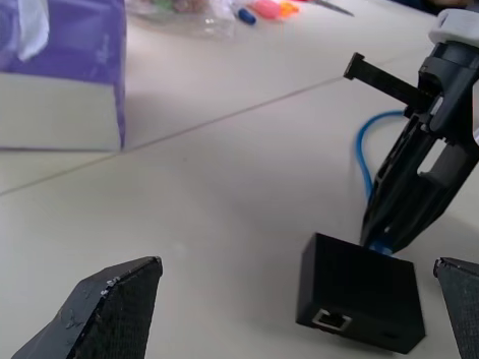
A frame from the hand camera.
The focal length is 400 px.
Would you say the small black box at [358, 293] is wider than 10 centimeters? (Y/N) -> N
